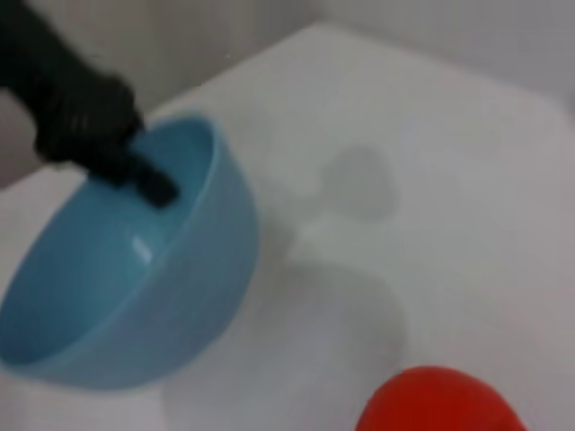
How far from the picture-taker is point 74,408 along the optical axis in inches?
14.63

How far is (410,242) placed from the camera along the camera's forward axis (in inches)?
15.29

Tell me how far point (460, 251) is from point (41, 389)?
31.1 centimetres

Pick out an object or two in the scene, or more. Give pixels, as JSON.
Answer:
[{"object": "orange", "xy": [437, 402]}, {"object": "bowl", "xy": [135, 279]}]

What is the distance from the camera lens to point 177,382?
0.35 meters

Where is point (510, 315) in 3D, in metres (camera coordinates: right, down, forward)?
(0.131, 0.060, 0.331)

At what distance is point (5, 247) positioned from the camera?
54.2 cm

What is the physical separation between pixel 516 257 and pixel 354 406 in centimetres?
14.8

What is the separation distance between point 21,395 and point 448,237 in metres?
0.33

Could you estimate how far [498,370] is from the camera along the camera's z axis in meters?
0.31

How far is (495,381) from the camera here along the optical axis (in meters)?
0.30

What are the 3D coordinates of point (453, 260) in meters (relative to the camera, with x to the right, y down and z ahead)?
(0.108, 0.030, 0.369)

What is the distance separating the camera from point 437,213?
0.40 m

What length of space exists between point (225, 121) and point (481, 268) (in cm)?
32.5

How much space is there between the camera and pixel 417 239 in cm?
39.0
